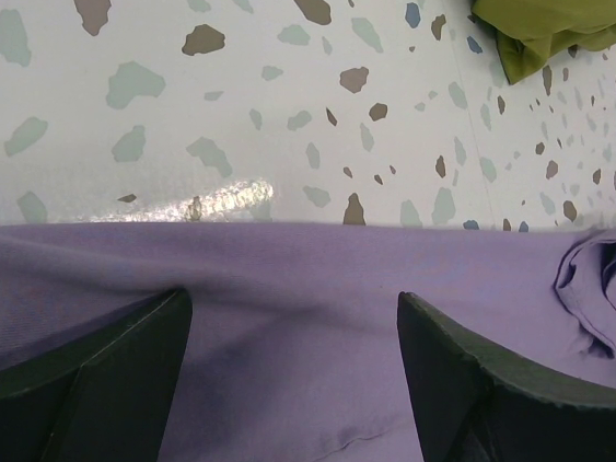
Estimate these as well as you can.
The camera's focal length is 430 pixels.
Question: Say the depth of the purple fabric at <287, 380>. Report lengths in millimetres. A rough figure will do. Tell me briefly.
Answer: Looks like 169 mm.

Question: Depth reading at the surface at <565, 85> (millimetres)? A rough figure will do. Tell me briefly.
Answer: About 335 mm from the camera.

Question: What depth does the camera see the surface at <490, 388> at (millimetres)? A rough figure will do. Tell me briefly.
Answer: I'd say 73 mm.

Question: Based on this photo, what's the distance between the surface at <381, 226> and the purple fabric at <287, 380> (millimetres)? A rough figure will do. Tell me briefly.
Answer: 87 mm or so.

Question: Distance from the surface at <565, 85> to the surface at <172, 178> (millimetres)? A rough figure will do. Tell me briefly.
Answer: 327 mm

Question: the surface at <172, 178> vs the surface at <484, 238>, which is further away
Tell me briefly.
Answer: The surface at <484, 238>, it's more distant.

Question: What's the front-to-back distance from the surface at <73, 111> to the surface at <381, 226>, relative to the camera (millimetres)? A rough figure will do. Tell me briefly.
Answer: About 71 mm.

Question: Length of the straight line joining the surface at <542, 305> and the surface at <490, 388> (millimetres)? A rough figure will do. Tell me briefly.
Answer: It's about 238 mm.

